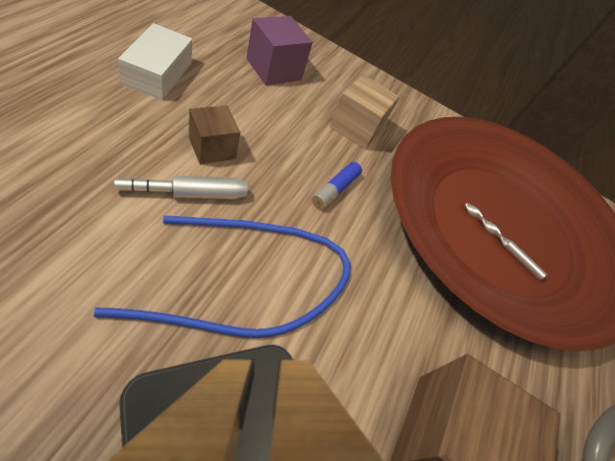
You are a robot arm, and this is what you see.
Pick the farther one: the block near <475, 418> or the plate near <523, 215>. The plate
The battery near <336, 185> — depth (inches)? 9.7 inches
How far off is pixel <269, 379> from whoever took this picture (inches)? 6.9 inches
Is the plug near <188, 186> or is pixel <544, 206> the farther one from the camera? Pixel <544, 206>
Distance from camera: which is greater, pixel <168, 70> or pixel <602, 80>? Pixel <602, 80>
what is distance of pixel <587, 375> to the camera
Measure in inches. 9.1 inches
